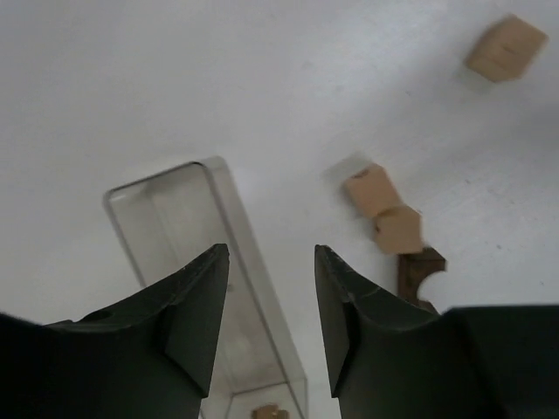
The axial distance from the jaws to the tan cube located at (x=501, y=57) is 13.9 centimeters.
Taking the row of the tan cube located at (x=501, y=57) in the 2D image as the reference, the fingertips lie below it.
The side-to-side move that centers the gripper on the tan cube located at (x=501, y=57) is 15.1 centimeters right.
